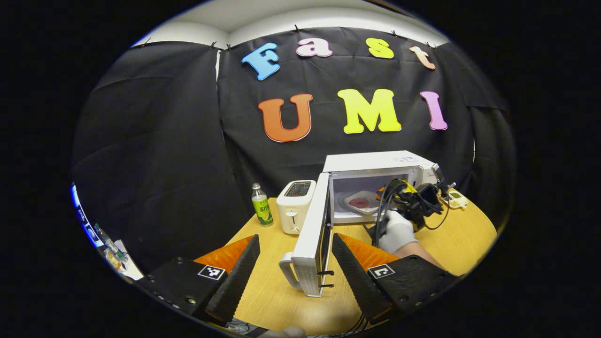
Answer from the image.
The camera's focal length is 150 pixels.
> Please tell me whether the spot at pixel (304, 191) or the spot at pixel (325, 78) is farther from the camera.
spot at pixel (325, 78)
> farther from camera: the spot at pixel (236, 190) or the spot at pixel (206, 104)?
spot at pixel (236, 190)
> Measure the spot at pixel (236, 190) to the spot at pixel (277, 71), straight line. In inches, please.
33.7
